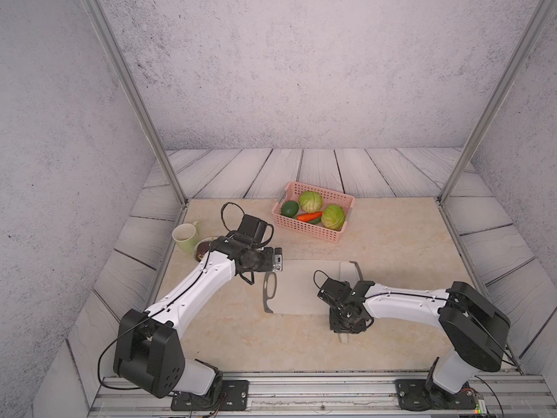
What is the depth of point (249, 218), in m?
0.668
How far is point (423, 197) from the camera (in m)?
1.261
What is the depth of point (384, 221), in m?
1.161
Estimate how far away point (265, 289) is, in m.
0.954
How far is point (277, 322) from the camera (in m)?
0.883
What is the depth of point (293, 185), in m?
1.201
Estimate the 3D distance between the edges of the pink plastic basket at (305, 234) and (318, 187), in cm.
23.0
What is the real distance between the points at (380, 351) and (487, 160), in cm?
76.8
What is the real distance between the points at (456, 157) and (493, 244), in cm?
37.2
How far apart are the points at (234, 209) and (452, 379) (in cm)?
61.8
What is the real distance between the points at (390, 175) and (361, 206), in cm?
18.1
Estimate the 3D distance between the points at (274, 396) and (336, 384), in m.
0.175
